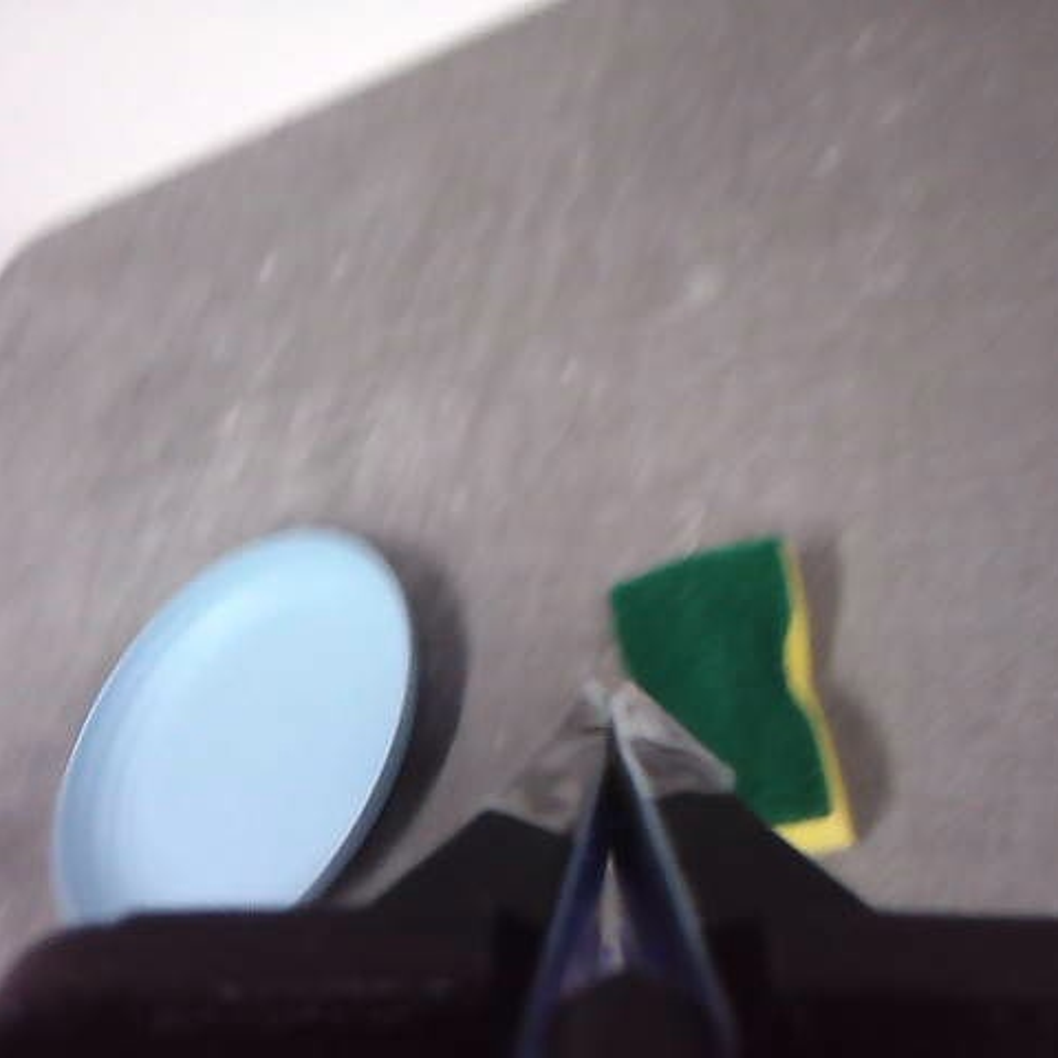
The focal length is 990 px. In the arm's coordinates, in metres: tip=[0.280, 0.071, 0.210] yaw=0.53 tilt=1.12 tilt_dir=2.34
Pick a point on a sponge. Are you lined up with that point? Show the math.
Sponge: pixel (715, 622)
Where the gripper would land if it went straight down: (929, 1043)
Offset right in the picture ≈ -0.037 m
Offset up in the picture ≈ 0.123 m
Picture right, in the arm's axes = (cos(yaw), sin(yaw)) = (cos(0.53), sin(0.53)) = (0.863, 0.506)
Picture up, in the arm's axes = (-sin(yaw), cos(yaw)) = (-0.506, 0.863)
Move = offset right · picture right + offset up · picture up = -0.037 · (0.863, 0.506) + 0.123 · (-0.506, 0.863) = (-0.094, 0.087) m
Target = tip + move = (0.280, 0.071) + (-0.094, 0.087) = (0.186, 0.158) m
Length of the move = √((-0.094)² + 0.087²) = 0.128 m
Lined up (within 0.02 m)? 0.128 ≥ 0.02, so no
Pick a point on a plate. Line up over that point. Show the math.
Plate: pixel (239, 748)
Where the gripper would land if it went straight down: (929, 1043)
Offset right in the picture ≈ -0.285 m
Offset up in the picture ≈ 0.148 m
Picture right, in the arm's axes = (cos(yaw), sin(yaw)) = (cos(0.53), sin(0.53)) = (0.863, 0.506)
Picture up, in the arm's axes = (-sin(yaw), cos(yaw)) = (-0.506, 0.863)
Move = offset right · picture right + offset up · picture up = -0.285 · (0.863, 0.506) + 0.148 · (-0.506, 0.863) = (-0.321, -0.016) m
Target = tip + move = (0.280, 0.071) + (-0.321, -0.016) = (-0.041, 0.055) m
Length of the move = √((-0.321)² + (-0.016)²) = 0.321 m
Lined up already (within 0.02 m)? 0.321 ≥ 0.02, so no
